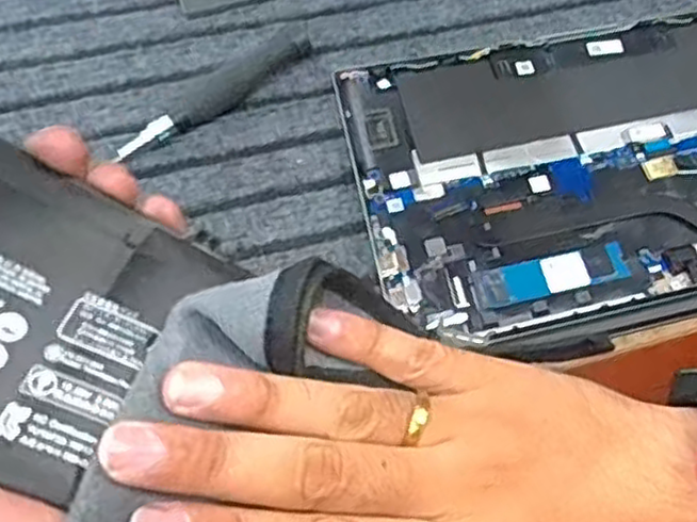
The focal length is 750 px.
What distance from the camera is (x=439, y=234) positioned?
1.332ft

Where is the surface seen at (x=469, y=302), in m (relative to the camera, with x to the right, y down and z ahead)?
(0.064, 0.022, 0.382)

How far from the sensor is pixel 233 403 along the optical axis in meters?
0.22

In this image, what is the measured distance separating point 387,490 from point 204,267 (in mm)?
97

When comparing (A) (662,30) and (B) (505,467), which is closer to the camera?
(B) (505,467)

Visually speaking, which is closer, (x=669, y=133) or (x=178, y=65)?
(x=669, y=133)

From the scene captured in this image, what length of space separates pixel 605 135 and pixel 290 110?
7.65 inches

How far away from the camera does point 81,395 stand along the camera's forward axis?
223mm

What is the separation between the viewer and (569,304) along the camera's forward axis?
37.2 centimetres

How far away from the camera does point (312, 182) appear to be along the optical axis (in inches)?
17.88

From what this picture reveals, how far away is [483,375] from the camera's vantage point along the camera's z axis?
0.807 feet

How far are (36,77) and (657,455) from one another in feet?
1.46

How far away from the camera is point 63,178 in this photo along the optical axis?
252 millimetres

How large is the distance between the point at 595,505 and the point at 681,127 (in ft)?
0.96

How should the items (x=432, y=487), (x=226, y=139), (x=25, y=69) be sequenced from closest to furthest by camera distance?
(x=432, y=487), (x=226, y=139), (x=25, y=69)

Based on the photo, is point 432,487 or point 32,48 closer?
point 432,487

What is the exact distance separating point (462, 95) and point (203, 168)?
0.16 m

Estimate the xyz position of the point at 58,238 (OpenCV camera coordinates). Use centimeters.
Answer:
(-8.0, -0.6, 24.3)

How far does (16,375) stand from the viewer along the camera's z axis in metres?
0.22

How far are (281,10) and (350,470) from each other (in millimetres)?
395

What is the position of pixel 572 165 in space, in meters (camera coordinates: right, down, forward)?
(0.131, -0.055, 0.419)

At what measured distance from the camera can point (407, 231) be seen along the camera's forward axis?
41.1 centimetres

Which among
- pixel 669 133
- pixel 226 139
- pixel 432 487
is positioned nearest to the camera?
pixel 432 487
